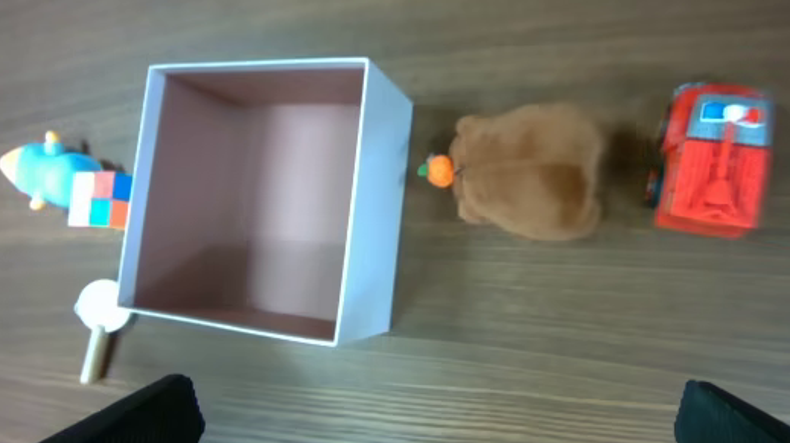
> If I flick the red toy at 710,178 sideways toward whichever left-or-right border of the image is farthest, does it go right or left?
Left.
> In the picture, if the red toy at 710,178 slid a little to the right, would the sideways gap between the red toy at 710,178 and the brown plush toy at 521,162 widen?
Yes.
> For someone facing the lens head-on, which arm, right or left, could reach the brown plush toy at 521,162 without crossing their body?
Left.
